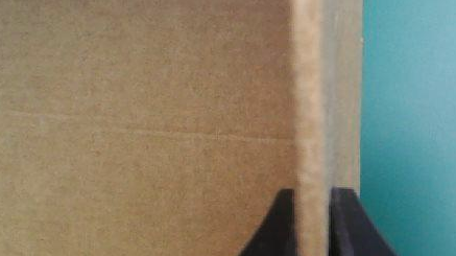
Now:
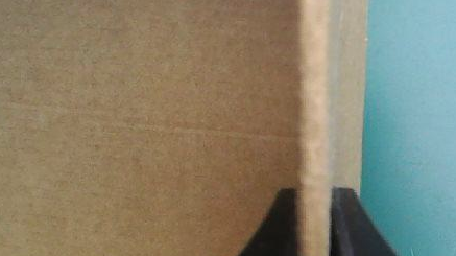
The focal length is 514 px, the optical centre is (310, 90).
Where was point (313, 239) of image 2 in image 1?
moved
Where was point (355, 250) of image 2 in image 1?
on the gripper
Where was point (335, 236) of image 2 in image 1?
on the gripper
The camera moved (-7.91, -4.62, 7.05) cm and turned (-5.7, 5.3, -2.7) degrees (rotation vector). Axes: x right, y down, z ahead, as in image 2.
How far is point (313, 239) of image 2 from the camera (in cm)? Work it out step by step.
Same point in image 1: it moved, so can't triangulate
Estimated depth ~ 9.7 cm
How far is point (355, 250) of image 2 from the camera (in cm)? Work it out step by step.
Same point in image 1: it moves with the camera, so can't triangulate
Estimated depth ~ 9.0 cm
